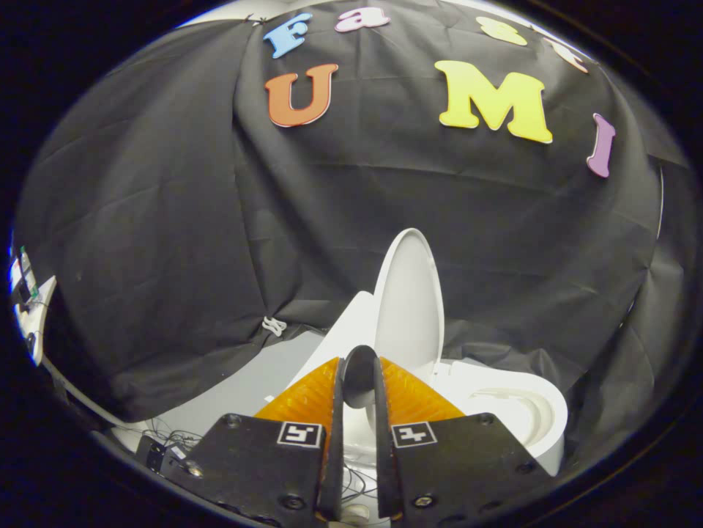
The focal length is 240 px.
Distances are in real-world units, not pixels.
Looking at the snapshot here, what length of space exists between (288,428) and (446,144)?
33.73 inches

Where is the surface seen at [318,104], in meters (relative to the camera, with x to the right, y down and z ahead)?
(-0.137, -0.708, 0.701)

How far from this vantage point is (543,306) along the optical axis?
787 mm

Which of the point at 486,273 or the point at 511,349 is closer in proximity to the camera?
the point at 486,273

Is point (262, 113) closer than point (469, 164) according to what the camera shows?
No

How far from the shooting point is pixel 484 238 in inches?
30.70

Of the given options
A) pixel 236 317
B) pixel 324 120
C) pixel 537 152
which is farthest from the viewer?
pixel 236 317

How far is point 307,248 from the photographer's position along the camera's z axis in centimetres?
112.7

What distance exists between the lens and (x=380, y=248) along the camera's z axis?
0.98 metres

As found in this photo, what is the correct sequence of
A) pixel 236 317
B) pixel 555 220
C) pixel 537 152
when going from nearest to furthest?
pixel 537 152
pixel 555 220
pixel 236 317

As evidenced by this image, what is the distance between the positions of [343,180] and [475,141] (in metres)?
0.52

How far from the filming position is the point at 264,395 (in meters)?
0.88

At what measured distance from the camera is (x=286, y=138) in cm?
84.5

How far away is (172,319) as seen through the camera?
82.1 centimetres

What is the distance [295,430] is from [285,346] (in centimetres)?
126.5

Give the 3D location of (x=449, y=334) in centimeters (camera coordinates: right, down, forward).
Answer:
(51.4, 42.6, 111.1)

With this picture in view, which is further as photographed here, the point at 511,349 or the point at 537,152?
the point at 511,349

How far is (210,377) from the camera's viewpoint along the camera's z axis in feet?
2.99

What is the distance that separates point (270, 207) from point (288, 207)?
0.306 feet

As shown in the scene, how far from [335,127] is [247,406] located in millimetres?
1385

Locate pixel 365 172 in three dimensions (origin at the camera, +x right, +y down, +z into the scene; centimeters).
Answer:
(4.7, -39.1, 82.1)

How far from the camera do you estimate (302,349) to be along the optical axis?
118.0cm

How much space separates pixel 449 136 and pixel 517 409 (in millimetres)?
990
